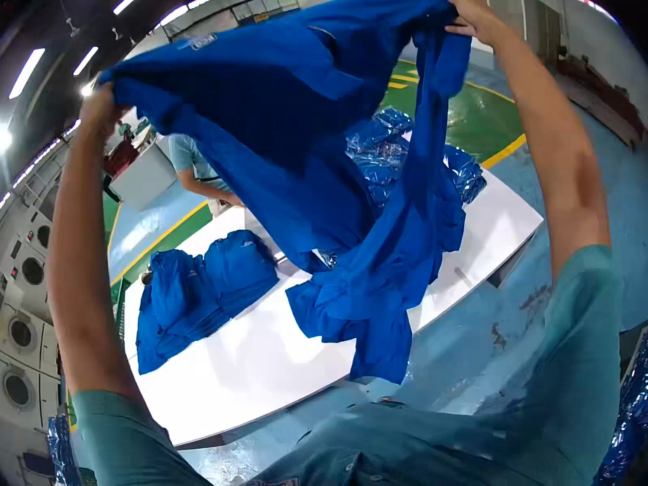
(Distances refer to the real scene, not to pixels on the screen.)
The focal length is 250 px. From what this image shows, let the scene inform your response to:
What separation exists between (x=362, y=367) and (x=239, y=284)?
1.925 ft

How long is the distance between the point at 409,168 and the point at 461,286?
1.872 feet

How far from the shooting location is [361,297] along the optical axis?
2.557 ft

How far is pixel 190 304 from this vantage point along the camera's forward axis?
2.912 feet

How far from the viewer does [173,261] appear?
95.6cm

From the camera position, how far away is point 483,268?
858mm

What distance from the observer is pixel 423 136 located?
0.442m

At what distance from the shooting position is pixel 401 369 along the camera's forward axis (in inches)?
31.20

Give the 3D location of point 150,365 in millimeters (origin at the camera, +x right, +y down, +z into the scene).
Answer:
(-988, 669, 1025)

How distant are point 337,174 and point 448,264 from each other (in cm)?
60.1

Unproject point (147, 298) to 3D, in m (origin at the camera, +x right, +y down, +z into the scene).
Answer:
(-0.911, 0.265, 1.017)

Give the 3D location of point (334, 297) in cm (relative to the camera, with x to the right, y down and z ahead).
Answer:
(3.5, 18.5, 82.8)

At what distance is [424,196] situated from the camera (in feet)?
1.830

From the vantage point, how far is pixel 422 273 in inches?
26.73

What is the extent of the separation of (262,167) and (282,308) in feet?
2.094

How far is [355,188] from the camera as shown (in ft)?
2.222
